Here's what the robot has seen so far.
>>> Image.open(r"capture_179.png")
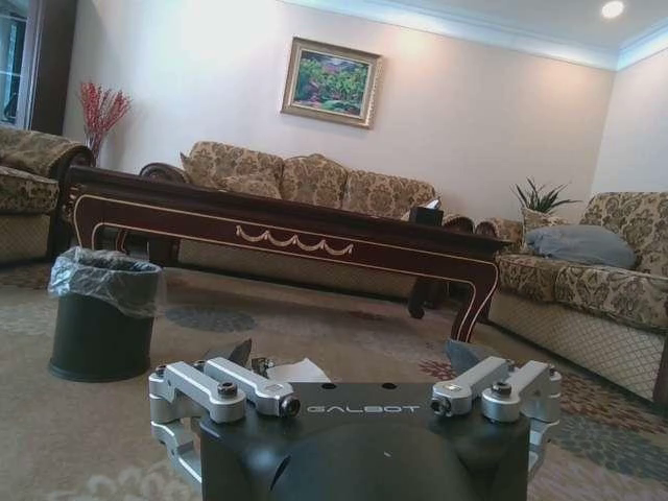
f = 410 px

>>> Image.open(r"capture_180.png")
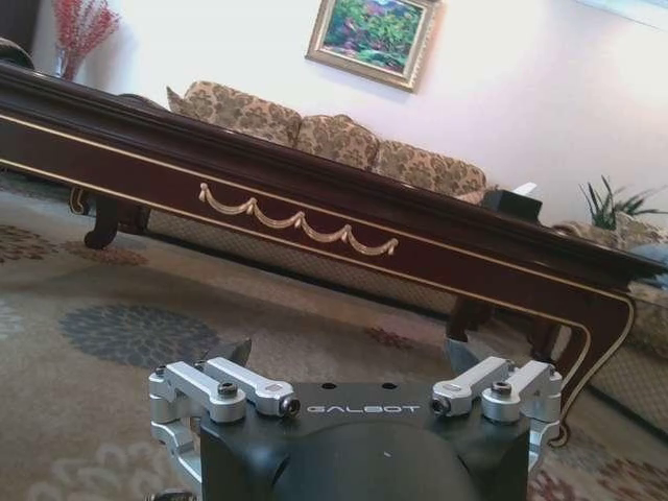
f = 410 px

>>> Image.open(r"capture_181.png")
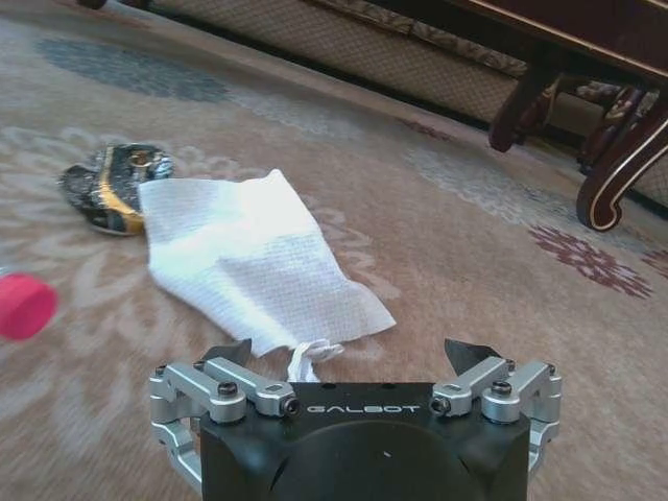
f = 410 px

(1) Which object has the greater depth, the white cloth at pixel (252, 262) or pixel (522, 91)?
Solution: pixel (522, 91)
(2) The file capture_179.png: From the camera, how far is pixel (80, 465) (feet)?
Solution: 2.1
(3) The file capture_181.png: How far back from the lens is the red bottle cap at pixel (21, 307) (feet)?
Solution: 0.7
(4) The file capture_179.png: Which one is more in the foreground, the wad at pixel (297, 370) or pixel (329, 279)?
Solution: wad at pixel (297, 370)
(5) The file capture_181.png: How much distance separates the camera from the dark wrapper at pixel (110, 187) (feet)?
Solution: 1.1
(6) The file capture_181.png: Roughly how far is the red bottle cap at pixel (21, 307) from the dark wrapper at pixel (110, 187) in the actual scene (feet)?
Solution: 0.6
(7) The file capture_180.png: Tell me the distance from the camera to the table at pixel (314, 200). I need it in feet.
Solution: 3.0
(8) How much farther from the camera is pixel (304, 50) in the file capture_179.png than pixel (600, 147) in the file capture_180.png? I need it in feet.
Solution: 1.8
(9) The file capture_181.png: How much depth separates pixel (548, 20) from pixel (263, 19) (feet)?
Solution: 3.3
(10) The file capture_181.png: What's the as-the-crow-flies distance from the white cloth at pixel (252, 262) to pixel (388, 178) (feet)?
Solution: 1.6
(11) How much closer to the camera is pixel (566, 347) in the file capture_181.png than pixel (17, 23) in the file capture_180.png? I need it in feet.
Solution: 7.1
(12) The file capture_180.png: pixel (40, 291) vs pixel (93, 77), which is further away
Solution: pixel (93, 77)
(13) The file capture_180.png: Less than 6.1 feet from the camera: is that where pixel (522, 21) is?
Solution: No
